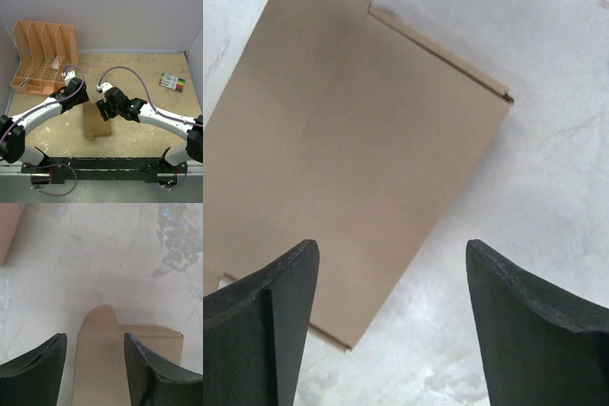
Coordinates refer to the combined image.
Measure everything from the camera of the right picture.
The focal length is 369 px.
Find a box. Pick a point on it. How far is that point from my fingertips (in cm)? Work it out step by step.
Where the fingertips would meet: pixel (391, 246), depth ≈ 15.0 cm
Box: pixel (334, 152), depth ≈ 20.6 cm
Forward = object depth − fingertip depth = 20.6 − 15.0 = 5.6 cm
Right of the fingertips ≈ -3.2 cm
Down from the fingertips ≈ -4.7 cm
Distance = √(forward² + right² + down²) = √(5.6² + (-3.2)² + (-4.7)²) = 8.0 cm
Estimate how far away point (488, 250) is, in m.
0.130
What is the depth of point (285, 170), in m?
0.210
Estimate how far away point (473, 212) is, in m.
0.260
